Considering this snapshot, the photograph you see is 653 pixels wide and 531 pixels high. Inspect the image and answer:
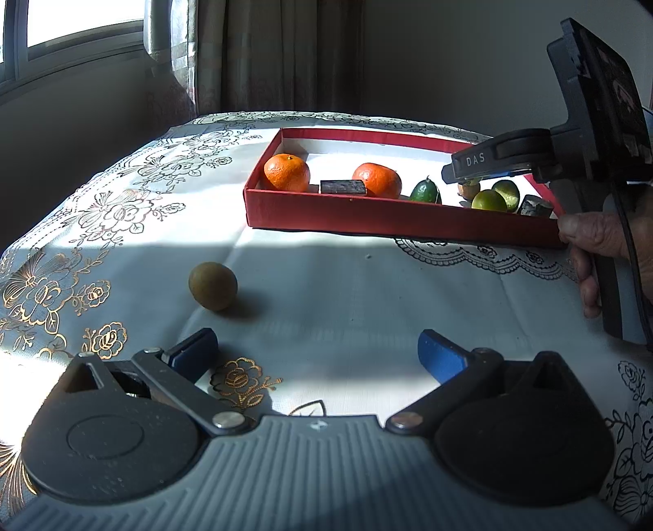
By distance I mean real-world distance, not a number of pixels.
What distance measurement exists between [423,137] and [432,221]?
0.644ft

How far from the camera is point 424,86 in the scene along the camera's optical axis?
42.71 inches

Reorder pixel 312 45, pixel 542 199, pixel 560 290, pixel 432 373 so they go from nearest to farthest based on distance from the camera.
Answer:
pixel 432 373
pixel 560 290
pixel 542 199
pixel 312 45

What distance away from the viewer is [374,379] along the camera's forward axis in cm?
13.7

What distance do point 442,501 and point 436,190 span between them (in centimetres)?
23.0

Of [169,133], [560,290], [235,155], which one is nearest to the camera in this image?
[560,290]

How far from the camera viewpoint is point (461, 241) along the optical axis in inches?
9.23

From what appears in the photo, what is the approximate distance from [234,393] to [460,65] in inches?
53.39

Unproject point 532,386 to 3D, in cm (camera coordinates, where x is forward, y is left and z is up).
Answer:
(6.3, -5.9, -3.5)

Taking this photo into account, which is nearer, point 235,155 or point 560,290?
point 560,290

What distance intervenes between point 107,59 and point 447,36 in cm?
121.3

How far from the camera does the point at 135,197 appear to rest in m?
0.284

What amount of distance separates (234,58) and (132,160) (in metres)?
0.418

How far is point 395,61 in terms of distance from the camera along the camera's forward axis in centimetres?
107.2

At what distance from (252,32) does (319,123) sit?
0.381 metres

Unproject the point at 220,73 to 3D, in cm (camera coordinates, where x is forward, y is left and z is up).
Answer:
(62.2, 23.9, 45.7)

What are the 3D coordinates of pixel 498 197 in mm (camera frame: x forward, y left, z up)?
(239, -164, 56)

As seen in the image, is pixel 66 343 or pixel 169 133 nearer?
pixel 66 343

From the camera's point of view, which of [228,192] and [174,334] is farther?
[228,192]

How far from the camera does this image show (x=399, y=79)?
3.649ft

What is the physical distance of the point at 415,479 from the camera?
0.042 metres

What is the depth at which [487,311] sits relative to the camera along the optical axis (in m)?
0.173

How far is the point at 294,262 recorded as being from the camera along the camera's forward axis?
0.208m
